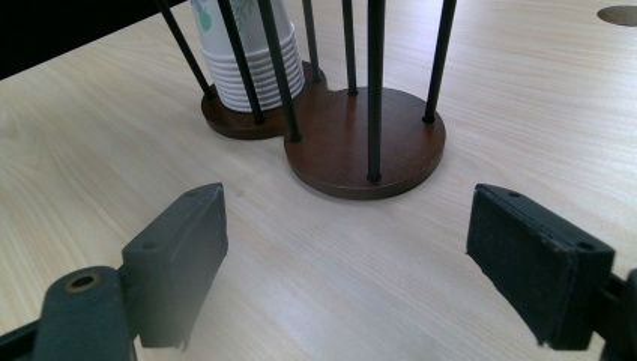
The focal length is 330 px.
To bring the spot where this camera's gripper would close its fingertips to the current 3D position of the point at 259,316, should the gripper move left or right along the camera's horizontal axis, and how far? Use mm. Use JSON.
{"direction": "left", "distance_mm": 37}

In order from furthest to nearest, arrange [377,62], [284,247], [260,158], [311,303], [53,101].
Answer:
1. [53,101]
2. [260,158]
3. [284,247]
4. [311,303]
5. [377,62]

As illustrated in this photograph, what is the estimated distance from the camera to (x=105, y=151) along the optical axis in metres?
0.265

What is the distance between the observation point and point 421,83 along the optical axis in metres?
0.271

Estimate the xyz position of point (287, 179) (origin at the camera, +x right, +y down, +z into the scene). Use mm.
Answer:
(-20, 0, 214)

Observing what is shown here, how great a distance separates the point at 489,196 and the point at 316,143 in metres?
0.148

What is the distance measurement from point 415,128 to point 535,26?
21.0cm

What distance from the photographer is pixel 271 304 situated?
157 mm

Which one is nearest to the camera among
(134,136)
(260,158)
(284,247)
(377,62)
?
(377,62)

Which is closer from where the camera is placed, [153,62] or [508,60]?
[508,60]

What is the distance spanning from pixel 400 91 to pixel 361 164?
0.082m

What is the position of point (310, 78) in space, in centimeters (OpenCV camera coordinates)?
(-0.6, -8.6, 27.7)

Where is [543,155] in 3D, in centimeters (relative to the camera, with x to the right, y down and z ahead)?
(13.9, -1.5, 20.0)

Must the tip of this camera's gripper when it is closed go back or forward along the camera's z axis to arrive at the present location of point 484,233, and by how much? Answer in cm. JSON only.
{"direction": "back", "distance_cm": 3.2}

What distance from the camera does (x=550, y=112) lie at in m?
0.226

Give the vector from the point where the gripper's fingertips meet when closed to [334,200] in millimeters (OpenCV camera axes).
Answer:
(1, 6, 84)

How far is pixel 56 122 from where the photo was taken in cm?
30.9

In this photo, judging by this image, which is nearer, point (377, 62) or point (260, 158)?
point (377, 62)

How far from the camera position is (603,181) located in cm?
18.1

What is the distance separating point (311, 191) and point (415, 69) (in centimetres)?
16.1

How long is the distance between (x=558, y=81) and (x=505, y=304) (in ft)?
0.641

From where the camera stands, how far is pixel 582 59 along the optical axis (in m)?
0.264

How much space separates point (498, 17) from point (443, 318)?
32.8cm

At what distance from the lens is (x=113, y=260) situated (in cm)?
18.8

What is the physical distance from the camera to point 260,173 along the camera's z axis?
0.222 metres

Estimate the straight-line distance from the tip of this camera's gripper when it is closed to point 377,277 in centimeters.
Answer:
6.6

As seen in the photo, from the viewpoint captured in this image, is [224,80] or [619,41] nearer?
[224,80]
